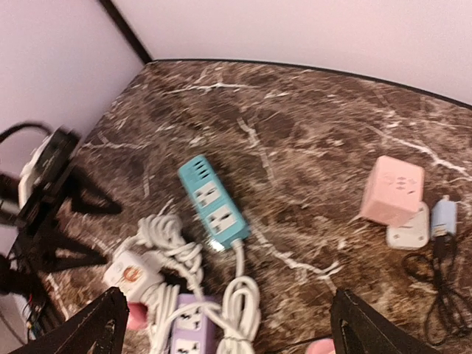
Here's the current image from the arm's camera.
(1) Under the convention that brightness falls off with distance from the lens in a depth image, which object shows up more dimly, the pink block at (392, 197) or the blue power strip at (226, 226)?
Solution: The blue power strip
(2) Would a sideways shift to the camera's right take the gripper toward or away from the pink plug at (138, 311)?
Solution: Away from
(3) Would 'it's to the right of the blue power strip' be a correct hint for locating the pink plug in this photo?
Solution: No
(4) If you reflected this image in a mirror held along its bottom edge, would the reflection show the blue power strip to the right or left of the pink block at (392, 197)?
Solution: Left
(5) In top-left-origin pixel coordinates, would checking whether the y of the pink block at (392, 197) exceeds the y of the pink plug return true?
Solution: No
